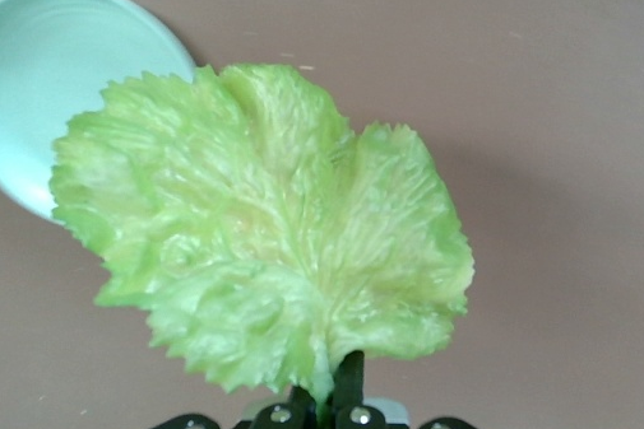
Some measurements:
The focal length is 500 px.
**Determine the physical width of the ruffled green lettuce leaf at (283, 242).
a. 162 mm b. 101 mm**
b.

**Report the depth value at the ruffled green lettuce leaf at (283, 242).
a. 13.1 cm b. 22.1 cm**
a.

